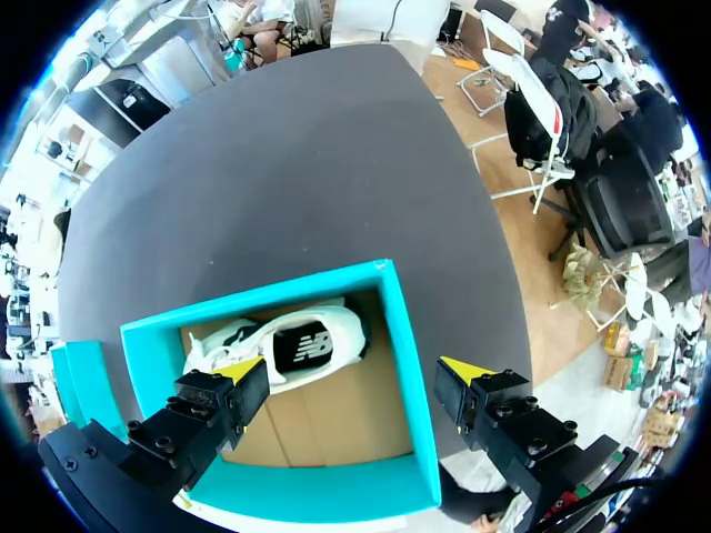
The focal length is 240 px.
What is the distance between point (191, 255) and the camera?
14.00 inches

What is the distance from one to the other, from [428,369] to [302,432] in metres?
0.219

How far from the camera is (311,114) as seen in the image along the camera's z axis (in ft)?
1.274

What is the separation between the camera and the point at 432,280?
1.095 feet

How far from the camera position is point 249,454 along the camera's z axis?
0.966ft

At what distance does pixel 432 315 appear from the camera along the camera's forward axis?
0.327 m

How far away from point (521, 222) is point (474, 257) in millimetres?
1124

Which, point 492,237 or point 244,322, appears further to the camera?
point 492,237

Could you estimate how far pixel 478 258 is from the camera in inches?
13.21

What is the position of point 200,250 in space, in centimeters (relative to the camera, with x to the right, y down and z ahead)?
(-27.3, -3.9, 35.6)

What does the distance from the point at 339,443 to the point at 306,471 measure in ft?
0.280

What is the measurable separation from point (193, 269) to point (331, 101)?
1.395ft

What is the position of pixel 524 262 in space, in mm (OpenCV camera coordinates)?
(962, -55, 1064)

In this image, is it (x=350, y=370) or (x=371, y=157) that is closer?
(x=350, y=370)

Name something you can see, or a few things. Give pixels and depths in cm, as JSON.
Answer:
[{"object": "boxed shoe", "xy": [294, 348], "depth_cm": 28.0}]

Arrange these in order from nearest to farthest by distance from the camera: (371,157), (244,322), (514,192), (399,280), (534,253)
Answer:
(244,322) → (399,280) → (371,157) → (514,192) → (534,253)

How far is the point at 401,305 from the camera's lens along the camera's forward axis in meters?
0.193

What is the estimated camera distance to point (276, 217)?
358 mm
